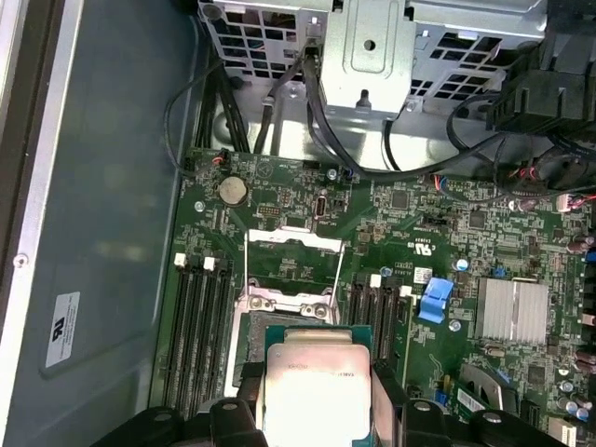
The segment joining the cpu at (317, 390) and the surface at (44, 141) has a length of 0.14 m.
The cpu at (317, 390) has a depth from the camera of 0.15 m.
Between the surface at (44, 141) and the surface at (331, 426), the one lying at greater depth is the surface at (331, 426).
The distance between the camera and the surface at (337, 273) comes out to 0.25 m.
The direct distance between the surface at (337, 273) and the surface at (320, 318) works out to 0.04 m.
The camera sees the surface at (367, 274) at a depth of 0.26 m.
